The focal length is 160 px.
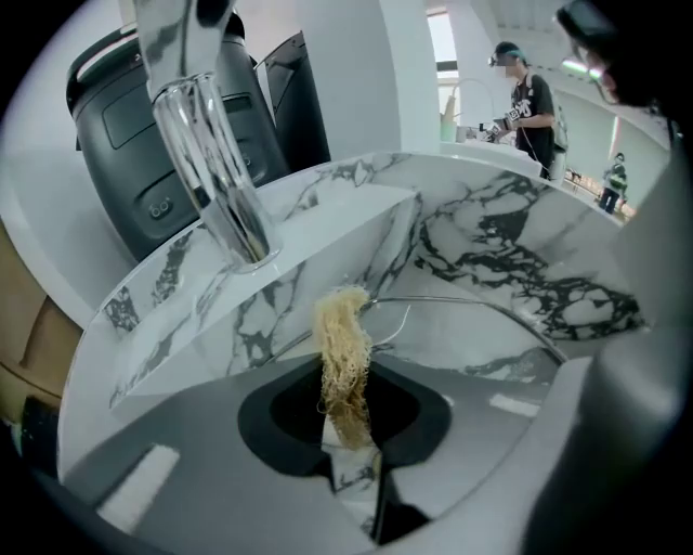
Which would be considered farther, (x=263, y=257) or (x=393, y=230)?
(x=393, y=230)

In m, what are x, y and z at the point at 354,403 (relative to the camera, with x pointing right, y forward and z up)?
(0.008, 0.091, -0.086)

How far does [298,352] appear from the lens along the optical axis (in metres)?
0.157

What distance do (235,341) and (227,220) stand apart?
86 millimetres

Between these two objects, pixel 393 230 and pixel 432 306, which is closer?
pixel 393 230

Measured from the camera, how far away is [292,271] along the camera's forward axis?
0.364 feet

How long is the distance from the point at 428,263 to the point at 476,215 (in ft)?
0.358

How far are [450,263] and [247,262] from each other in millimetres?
245

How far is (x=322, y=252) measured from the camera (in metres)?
0.121

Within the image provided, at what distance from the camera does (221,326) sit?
0.295 ft

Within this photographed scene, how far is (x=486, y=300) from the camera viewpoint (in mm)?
183

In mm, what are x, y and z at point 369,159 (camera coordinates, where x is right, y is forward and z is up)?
(38, 201, 161)

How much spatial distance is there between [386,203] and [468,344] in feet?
0.617

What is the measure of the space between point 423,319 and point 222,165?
250 mm

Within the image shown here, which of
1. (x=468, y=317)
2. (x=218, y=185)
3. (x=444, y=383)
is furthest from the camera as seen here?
(x=468, y=317)

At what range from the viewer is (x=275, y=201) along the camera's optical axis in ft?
0.512

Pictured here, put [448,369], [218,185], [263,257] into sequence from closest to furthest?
[218,185]
[263,257]
[448,369]

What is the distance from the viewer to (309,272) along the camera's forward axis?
12.1cm

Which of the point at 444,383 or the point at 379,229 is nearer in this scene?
the point at 444,383

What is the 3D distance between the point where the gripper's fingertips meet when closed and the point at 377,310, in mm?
117

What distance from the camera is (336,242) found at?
12.6 cm

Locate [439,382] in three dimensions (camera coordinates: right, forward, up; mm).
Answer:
(44, 60, -49)

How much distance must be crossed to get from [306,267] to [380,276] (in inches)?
4.42

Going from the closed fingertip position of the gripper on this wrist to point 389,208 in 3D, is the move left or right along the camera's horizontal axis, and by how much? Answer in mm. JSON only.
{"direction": "right", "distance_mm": 38}

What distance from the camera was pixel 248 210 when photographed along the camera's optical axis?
0.102 m

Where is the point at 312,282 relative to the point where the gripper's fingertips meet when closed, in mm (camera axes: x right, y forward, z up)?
(-32, 18, 47)

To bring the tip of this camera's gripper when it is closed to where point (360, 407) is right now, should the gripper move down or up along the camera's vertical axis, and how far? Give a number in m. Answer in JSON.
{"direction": "down", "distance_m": 0.036}
